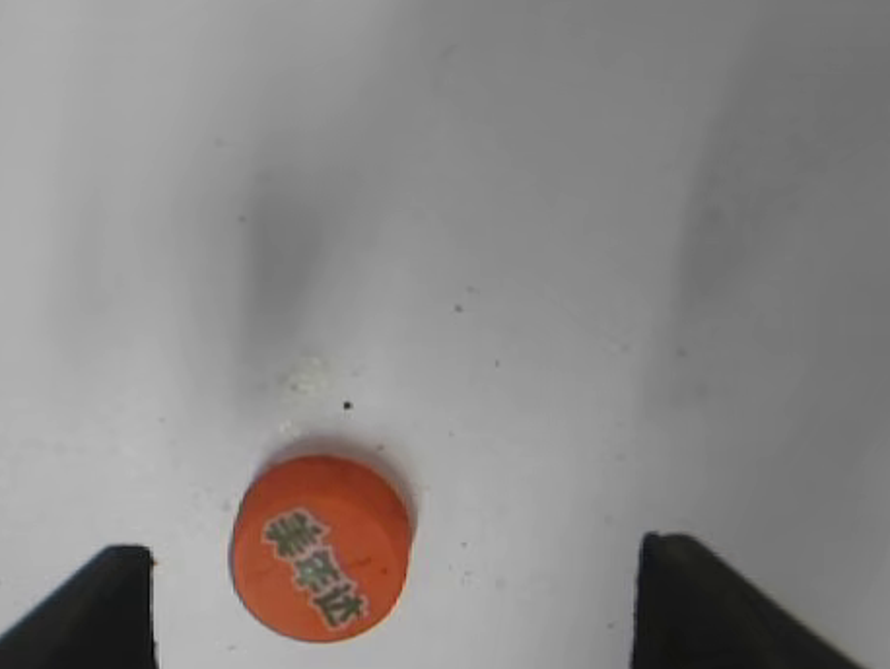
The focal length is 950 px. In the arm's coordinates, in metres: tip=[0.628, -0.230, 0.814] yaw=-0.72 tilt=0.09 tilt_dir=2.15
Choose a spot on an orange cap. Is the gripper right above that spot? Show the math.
Orange cap: at (321, 531)
Where the gripper would land: (408, 516)
Error right in the picture ≈ -0.012 m
Error up in the picture ≈ -0.001 m
Picture right, in the arm's axes = (cos(yaw), sin(yaw)) = (cos(-0.72), sin(-0.72)) = (0.752, -0.659)
Picture up, in the arm's axes = (-sin(yaw), cos(yaw)) = (0.659, 0.752)
Move = error right × picture right + error up × picture up = -0.012 × (0.752, -0.659) + (-0.001) × (0.659, 0.752) = (-0.010, 0.007) m
Goal = tip + move = (0.628, -0.230) + (-0.010, 0.007) = (0.618, -0.223) m
Distance to move = √((-0.010)² + 0.007²) = 0.012 m
Lined up (within 0.02 m)? 0.012 < 0.02, so yes
